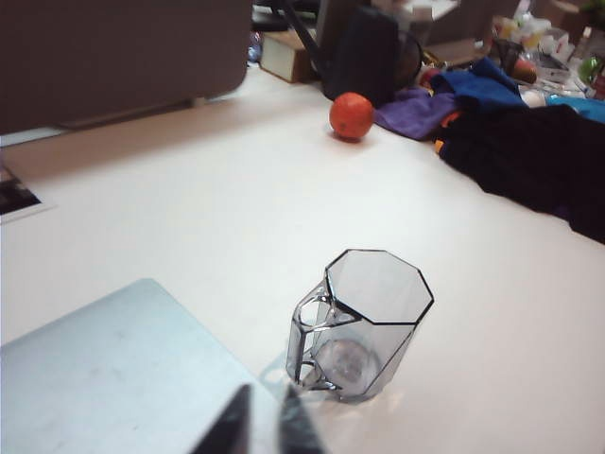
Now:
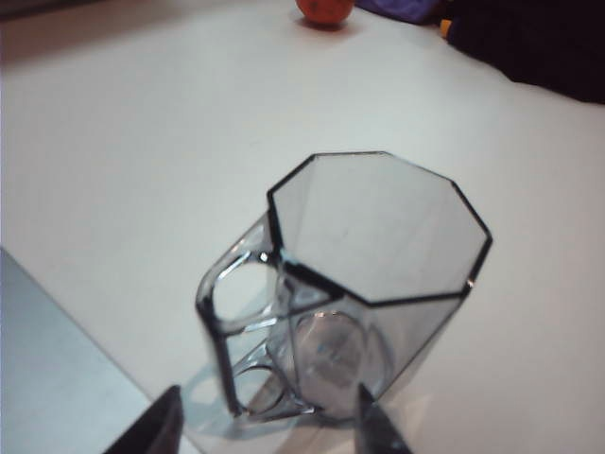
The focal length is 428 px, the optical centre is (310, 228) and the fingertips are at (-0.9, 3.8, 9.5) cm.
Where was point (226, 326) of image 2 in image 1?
[306, 327]
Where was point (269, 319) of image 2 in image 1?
[325, 327]
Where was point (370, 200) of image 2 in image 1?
[375, 275]
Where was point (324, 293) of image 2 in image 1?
[353, 317]
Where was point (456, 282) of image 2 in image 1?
[414, 319]
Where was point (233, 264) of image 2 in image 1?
[310, 301]
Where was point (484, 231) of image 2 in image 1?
[431, 296]
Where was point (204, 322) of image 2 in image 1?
[296, 325]
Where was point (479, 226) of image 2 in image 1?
[429, 294]
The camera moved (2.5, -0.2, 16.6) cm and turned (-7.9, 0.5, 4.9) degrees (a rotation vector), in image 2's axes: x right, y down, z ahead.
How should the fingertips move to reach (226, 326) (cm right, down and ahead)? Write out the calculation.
Match in image 1: (306, 327)
Lens distortion: small
With the camera's turn undone = (306, 327) rotated by (7.9, -0.5, -4.9) degrees = (308, 267)
Disparity in x = 308 - 226 = 82 px
Pixels from centre = 308 - 310 = -2 px
Depth = (focal length * move right - pixels from centre * move ahead) / disparity = (428 * 2.5 - (-2) * 16.6) / 82 = (1070 - (-33.2)) / 82 = 1103.2 / 82 = 13.5 cm
Right of the camera = (x - centre x) * depth / focal length = (226 - 310) * 13.5 / 428 = -2.6 cm
Down from the camera = (y - centre y) * depth / focal length = (326 - 228) * 13.5 / 428 = 3.1 cm
From the fingertips = (right, down, depth) - fingertips = (-2.6, 3.1, 13.5) - (-0.9, 3.8, 9.5) = (-1.7, -0.7, 4.0) cm
Would the fingertips close on that exact spot? no
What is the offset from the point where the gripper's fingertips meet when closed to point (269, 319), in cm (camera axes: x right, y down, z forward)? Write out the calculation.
Match in image 1: (325, 327)
Lens distortion: small
With the camera's turn undone = (325, 327) rotated by (7.9, -0.5, -4.9) degrees = (327, 265)
Disparity in x = 327 - 269 = 58 px
Pixels from centre = 327 - 310 = 17 px
Depth = (focal length * move right - pixels from centre * move ahead) / disparity = (428 * 2.5 - 17 * 16.6) / 58 = (1070 - 282.2) / 58 = 787.8 / 58 = 13.6 cm
Right of the camera = (x - centre x) * depth / focal length = (269 - 310) * 13.6 / 428 = -1.3 cm
Down from the camera = (y - centre y) * depth / focal length = (319 - 228) * 13.6 / 428 = 2.9 cm
From the fingertips = (right, down, depth) - fingertips = (-1.3, 2.9, 13.6) - (-0.9, 3.8, 9.5) = (-0.4, -0.9, 4.1) cm
Would the fingertips close on that exact spot? no
